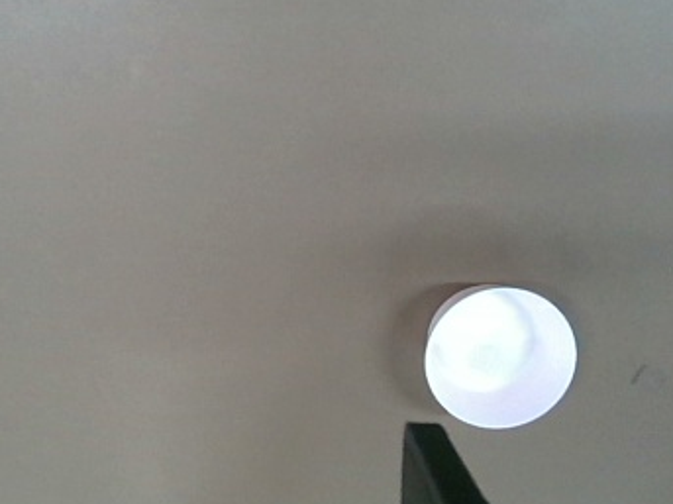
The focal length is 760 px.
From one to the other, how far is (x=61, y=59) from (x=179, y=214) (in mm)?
158

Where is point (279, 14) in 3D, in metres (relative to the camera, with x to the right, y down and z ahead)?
(-0.045, -0.187, 0.585)

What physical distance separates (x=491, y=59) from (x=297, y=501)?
16.38 inches

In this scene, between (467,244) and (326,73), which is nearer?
(326,73)

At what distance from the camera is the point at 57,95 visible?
1.915ft

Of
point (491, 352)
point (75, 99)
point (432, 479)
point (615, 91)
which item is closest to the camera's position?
point (432, 479)

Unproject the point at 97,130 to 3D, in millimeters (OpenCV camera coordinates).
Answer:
(-195, -99, 595)

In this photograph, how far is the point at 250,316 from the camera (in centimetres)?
65.1

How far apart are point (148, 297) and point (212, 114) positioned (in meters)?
0.165

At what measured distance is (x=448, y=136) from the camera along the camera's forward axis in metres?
0.626

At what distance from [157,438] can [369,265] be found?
242 mm

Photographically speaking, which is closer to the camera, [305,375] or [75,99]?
[75,99]

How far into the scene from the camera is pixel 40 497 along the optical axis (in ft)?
2.228

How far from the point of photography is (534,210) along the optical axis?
0.650 m

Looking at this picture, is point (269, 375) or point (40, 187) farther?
point (269, 375)

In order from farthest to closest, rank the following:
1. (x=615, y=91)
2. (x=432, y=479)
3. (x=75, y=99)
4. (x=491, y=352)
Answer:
(x=491, y=352)
(x=615, y=91)
(x=75, y=99)
(x=432, y=479)

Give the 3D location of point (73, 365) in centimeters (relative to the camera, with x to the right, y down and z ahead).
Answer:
(-22.9, 10.0, 64.8)

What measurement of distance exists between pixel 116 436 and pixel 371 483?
230 mm

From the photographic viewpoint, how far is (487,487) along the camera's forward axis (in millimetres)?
716

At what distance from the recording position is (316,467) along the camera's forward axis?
696mm

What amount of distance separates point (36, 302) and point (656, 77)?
539 millimetres

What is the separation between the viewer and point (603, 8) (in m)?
0.610

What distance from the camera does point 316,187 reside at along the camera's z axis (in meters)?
0.626
